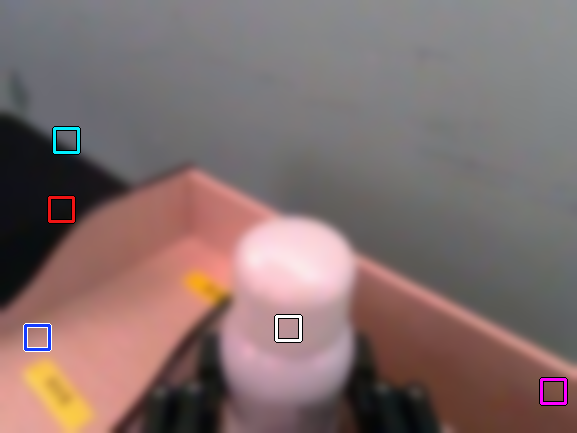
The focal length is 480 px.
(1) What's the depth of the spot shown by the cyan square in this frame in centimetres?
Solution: 65.3 centimeters
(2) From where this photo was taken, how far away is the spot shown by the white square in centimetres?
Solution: 12.3 centimeters
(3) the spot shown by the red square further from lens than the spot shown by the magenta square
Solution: yes
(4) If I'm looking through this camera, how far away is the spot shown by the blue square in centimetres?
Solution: 26.4 centimeters
